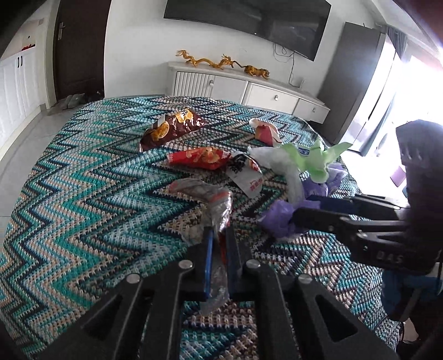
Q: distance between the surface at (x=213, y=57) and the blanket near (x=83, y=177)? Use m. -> 1.422 m.
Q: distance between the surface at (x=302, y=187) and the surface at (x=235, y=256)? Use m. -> 0.137 m.
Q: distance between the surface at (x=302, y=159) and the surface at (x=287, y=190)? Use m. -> 0.044 m.
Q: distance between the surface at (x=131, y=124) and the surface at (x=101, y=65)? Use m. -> 1.338 m.
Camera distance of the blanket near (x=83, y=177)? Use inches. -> 5.7 in.
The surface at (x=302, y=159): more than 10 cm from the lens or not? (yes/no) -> Yes.
